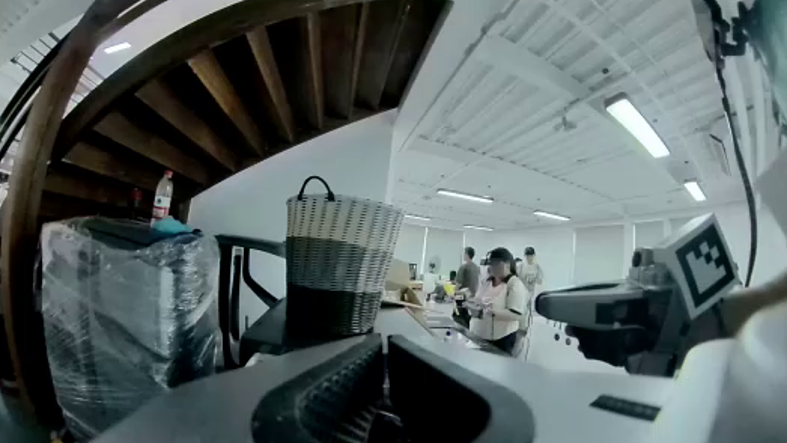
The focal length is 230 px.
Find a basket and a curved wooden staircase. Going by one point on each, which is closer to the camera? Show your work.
Basket: pixel (342, 241), depth ≈ 66.0 cm
Curved wooden staircase: pixel (285, 67), depth ≈ 117.1 cm
Comparison: 66.0 < 117.1
Answer: basket
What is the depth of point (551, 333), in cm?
239.9
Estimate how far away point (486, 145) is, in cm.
285.1
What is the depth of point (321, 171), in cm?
199.9
